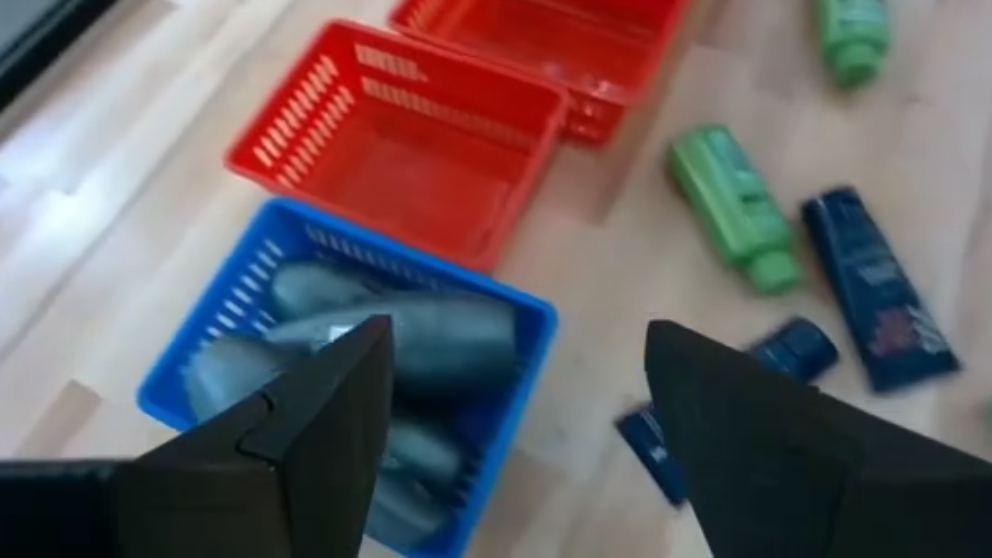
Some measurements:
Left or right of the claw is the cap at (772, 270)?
right
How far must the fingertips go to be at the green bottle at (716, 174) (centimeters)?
24.8 centimeters
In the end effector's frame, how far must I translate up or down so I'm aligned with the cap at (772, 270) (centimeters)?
down by 6.0 centimeters
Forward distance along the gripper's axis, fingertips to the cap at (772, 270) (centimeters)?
17.9 centimeters
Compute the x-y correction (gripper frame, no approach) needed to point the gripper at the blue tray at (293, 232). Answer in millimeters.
left by 100 millimeters and down by 42 millimeters
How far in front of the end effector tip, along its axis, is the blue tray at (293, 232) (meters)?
0.184 meters
